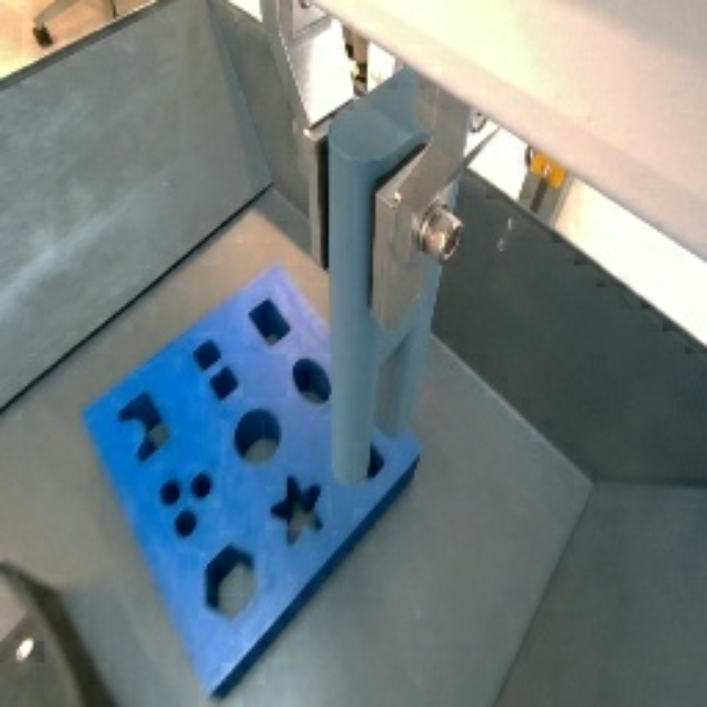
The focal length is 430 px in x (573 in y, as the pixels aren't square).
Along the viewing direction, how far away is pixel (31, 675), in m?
0.349m from the camera.
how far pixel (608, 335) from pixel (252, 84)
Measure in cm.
About 47.5cm apart.
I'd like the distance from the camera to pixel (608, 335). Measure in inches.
Roughly 15.0in from the viewpoint.
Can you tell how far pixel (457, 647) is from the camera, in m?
0.375m or so.
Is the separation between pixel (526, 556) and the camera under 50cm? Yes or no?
yes
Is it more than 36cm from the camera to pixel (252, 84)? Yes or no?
yes
